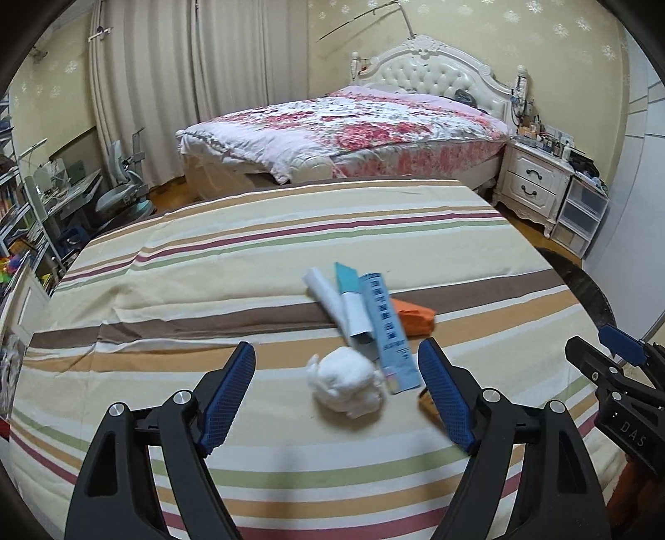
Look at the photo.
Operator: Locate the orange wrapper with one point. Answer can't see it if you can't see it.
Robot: 416,318
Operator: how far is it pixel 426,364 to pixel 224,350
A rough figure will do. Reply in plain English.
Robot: Pixel 426,364 and pixel 224,350 sit about 155mm from each other.
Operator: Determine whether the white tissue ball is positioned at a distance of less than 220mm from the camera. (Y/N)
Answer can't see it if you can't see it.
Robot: Y
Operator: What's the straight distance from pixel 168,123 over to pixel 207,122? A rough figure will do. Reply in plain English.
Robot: The real-world distance between pixel 168,123 and pixel 207,122 is approximately 1150mm.
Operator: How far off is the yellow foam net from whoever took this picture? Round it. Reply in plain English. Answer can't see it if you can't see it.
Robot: can't see it
